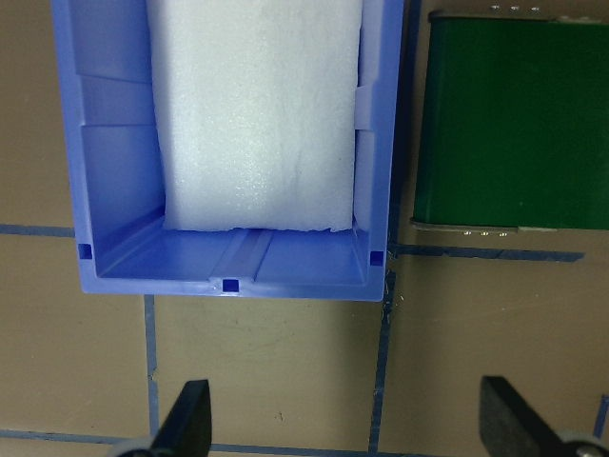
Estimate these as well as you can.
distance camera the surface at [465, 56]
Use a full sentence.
The estimated depth of the surface at [465, 56] from the camera is 31.2 centimeters.
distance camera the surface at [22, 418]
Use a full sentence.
The estimated depth of the surface at [22, 418] from the camera is 48.2 centimeters.
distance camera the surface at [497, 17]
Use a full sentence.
The estimated depth of the surface at [497, 17] from the camera is 30.5 centimeters.
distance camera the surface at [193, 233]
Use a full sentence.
The estimated depth of the surface at [193, 233] from the camera is 38.4 centimeters.
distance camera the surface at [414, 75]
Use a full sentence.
The estimated depth of the surface at [414, 75] from the camera is 38.3 centimeters.
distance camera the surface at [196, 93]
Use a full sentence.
The estimated depth of the surface at [196, 93] from the camera is 35.9 centimeters.
